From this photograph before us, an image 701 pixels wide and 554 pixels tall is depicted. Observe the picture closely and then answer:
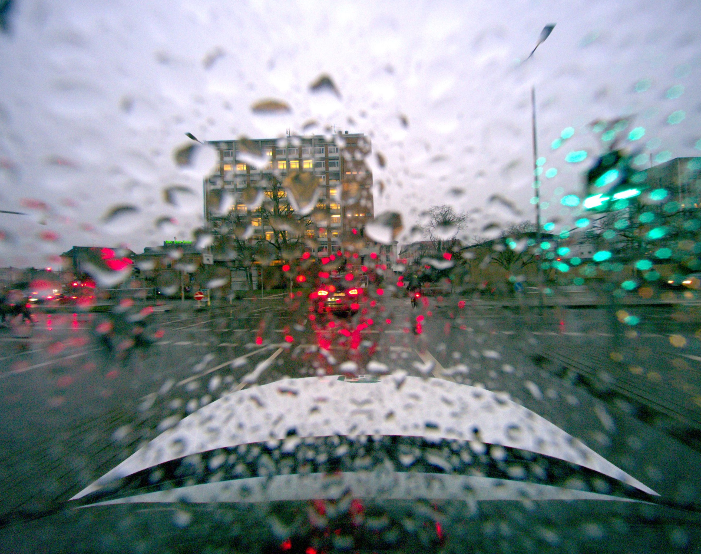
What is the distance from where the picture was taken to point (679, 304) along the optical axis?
11.1 meters

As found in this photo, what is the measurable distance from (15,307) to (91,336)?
16280 millimetres

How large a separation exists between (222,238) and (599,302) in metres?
23.1

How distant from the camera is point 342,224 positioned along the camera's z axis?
67087mm

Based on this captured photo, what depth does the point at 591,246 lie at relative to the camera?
220ft

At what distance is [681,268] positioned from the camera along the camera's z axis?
140 ft

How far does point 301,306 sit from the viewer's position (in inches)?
408

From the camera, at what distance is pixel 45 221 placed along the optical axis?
14.6 m

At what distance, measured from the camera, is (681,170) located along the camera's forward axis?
12.3 ft

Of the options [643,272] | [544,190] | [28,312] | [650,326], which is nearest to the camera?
[544,190]

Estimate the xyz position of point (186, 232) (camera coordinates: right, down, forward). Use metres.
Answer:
(-11.86, -2.99, 18.44)

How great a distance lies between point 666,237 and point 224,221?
4451cm

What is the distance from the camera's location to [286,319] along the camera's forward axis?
10.5 m

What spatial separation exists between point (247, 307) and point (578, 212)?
18758 mm

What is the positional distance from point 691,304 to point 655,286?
17.5 m

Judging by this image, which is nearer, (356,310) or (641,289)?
(356,310)

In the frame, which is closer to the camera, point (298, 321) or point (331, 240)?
point (298, 321)

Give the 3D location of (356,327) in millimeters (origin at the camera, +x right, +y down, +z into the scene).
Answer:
(53, 2051, 10557)

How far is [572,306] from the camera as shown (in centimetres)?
1180

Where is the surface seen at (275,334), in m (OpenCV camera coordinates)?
(-2.26, 1.66, 7.41)

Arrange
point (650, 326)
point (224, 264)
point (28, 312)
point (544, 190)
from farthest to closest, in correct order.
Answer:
1. point (224, 264)
2. point (28, 312)
3. point (650, 326)
4. point (544, 190)

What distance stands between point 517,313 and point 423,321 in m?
4.74

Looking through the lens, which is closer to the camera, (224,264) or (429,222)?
(224,264)
